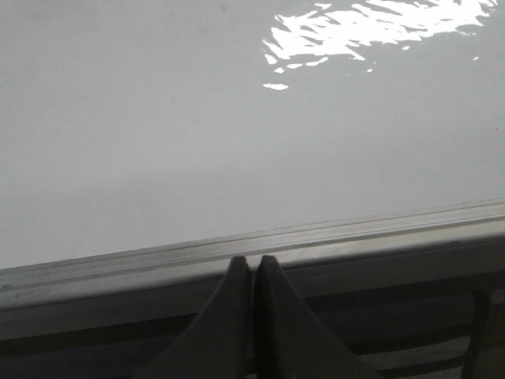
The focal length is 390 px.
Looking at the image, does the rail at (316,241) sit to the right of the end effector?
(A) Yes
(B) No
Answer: (A)
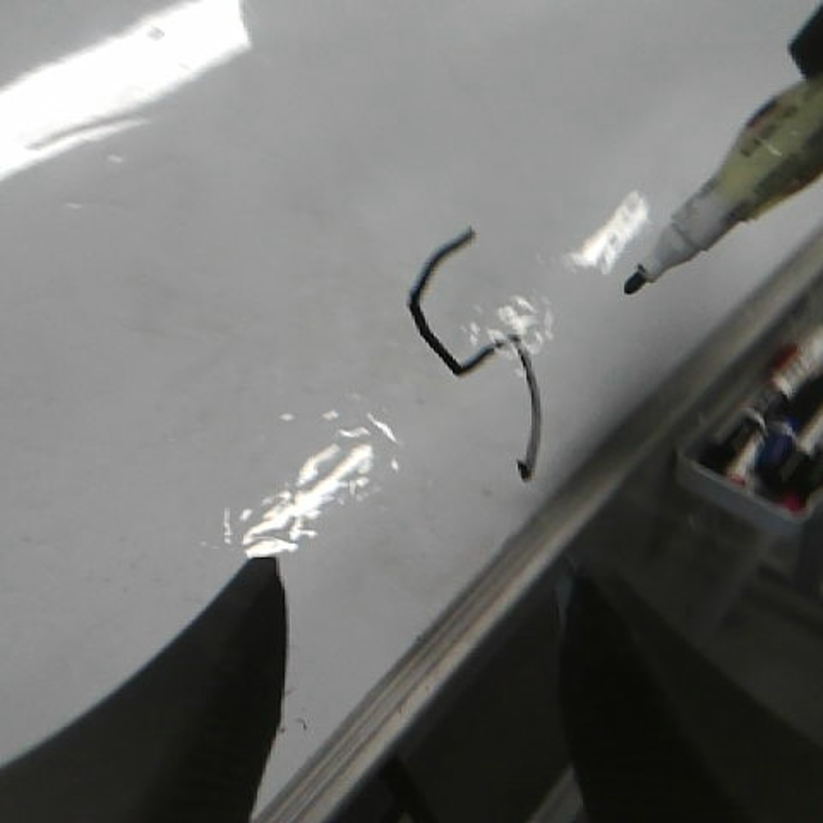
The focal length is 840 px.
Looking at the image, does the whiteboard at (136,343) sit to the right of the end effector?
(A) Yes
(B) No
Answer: (B)
